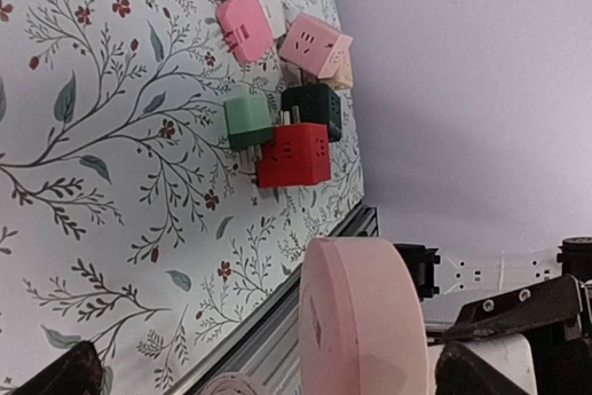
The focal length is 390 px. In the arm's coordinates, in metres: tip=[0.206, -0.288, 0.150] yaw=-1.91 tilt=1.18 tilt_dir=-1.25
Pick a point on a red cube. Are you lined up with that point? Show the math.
Red cube: at (296, 160)
Where the gripper would land if it went straight down: (8, 295)
Error right in the image: about 0.242 m
Error up in the image: about 0.107 m
Image right, in the arm's axes = (cos(yaw), sin(yaw)) = (cos(-1.91), sin(-1.91)) = (-0.333, -0.943)
Image up, in the arm's axes = (-sin(yaw), cos(yaw)) = (0.943, -0.333)
Move = error right * image right + error up * image up = 0.242 * (-0.333, -0.943) + 0.107 * (0.943, -0.333) = (0.020, -0.264) m
New position = tip + move = (0.206, -0.288) + (0.020, -0.264) = (0.226, -0.552) m
Length of the move = sqrt(0.020^2 + (-0.264)^2) = 0.265 m
Lined up (within 0.02 m)? 0.265 >= 0.02, so no
